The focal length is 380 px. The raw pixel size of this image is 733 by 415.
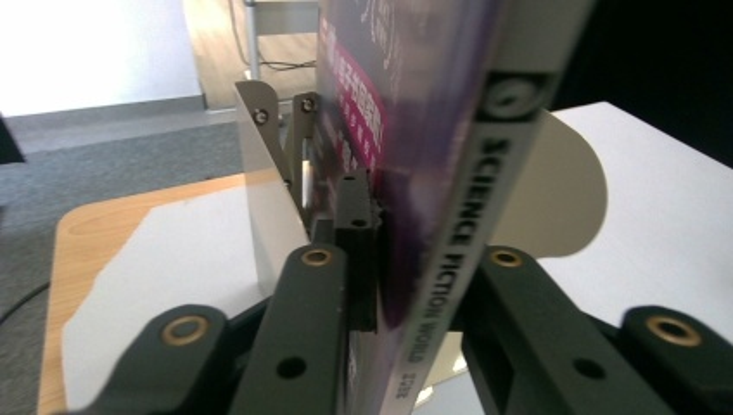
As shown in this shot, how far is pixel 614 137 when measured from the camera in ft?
1.811

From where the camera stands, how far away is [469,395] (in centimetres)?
25.8

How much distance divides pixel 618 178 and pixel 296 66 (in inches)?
78.13

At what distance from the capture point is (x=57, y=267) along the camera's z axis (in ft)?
1.041

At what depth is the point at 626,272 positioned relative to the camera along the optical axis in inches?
14.11

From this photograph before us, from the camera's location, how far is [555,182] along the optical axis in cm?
20.7

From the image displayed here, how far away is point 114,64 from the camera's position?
140.9 cm

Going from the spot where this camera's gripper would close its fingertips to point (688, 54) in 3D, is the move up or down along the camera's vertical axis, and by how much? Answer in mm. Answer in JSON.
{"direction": "up", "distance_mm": 452}

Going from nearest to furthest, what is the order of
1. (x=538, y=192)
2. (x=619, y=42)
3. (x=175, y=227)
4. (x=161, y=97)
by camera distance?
(x=538, y=192) → (x=175, y=227) → (x=619, y=42) → (x=161, y=97)

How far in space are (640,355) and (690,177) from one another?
0.589 metres

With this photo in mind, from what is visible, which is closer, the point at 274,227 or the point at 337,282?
the point at 337,282

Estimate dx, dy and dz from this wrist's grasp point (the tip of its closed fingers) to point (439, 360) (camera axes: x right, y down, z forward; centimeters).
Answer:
(4.3, 10.9, 16.1)

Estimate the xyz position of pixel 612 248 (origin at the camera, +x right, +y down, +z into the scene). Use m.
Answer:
(0.252, 0.041, 0.382)

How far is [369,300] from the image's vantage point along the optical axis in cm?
8.5

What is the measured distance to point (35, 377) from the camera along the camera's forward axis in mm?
833

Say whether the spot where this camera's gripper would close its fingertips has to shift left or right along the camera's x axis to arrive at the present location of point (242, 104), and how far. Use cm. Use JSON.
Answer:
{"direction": "left", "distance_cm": 7.6}

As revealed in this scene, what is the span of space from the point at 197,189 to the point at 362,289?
36.3 centimetres

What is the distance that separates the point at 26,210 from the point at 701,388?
158.4cm

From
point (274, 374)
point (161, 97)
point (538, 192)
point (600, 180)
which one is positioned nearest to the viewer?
point (274, 374)

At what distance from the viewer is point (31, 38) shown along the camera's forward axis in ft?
4.123

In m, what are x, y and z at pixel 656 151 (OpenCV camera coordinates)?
(0.416, -0.081, 0.535)

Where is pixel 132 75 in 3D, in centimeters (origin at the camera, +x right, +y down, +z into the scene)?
(-92.0, -52.0, 146.0)

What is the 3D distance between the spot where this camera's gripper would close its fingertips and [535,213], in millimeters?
146

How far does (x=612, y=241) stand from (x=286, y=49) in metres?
2.299

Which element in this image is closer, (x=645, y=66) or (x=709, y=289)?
(x=709, y=289)

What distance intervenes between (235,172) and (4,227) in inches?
27.16

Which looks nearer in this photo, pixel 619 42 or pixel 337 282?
pixel 337 282
